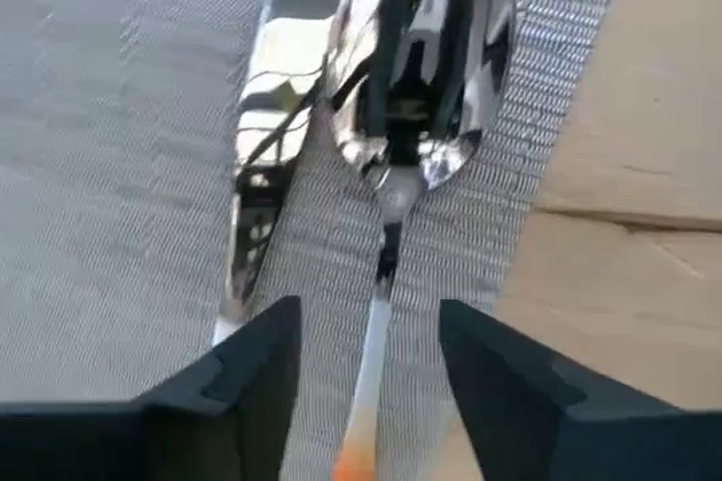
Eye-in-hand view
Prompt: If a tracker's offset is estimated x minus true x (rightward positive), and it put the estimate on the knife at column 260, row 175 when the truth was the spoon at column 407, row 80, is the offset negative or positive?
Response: Negative.

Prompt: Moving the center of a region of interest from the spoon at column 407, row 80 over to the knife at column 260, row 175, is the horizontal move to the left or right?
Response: Left.

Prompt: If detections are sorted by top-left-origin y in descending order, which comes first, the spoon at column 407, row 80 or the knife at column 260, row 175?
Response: The knife.

